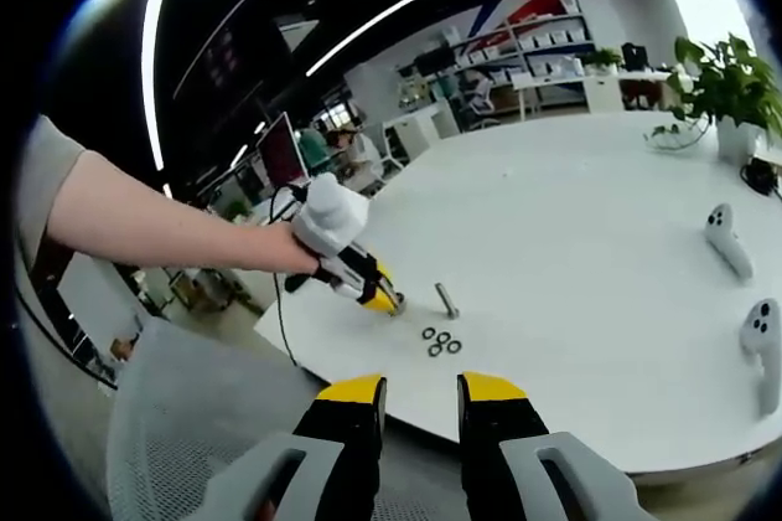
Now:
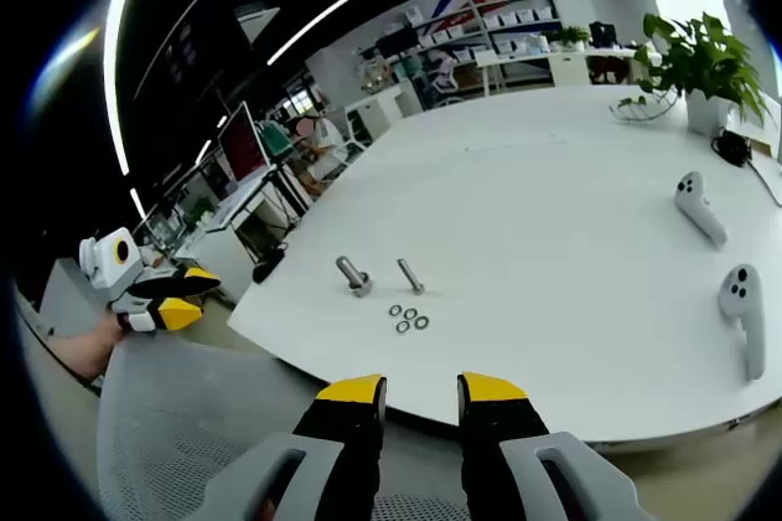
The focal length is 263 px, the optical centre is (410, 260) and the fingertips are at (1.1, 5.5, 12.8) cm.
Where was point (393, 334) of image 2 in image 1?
[425, 356]
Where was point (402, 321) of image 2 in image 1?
[434, 345]
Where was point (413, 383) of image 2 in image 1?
[439, 405]
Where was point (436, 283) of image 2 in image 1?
[471, 308]
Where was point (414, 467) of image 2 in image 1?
[425, 482]
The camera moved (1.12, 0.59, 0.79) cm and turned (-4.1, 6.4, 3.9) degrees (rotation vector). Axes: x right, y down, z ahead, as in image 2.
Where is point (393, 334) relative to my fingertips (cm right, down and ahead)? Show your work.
Same point in image 1: (425, 356)
Lens distortion: small
Without the rotation = (425, 356) rotated by (4.1, -6.4, -3.9) degrees = (401, 335)
Parallax in x = 401 − 393 = 8 px, too small to triangulate
Estimated depth ≈ 32.2 cm
Right of the camera ≈ -2.2 cm
Down from the camera ≈ 9.3 cm
Offset = (right, down, depth) − fingertips = (-2.2, 9.3, 32.2) − (1.1, 5.5, 12.8) = (-3.3, 3.8, 19.4) cm
Would closing now pinch that exact spot? no
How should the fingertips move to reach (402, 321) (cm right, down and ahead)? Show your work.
Same point in image 1: (434, 345)
Lens distortion: small
Without the rotation = (434, 345) rotated by (4.1, -6.4, -3.9) degrees = (409, 323)
Parallax in x = 409 − 402 = 7 px, too small to triangulate
Estimated depth ≈ 32.9 cm
Right of the camera ≈ -1.1 cm
Down from the camera ≈ 7.9 cm
Offset = (right, down, depth) − fingertips = (-1.1, 7.9, 32.9) − (1.1, 5.5, 12.8) = (-2.2, 2.4, 20.1) cm
Would closing now pinch that exact spot? no
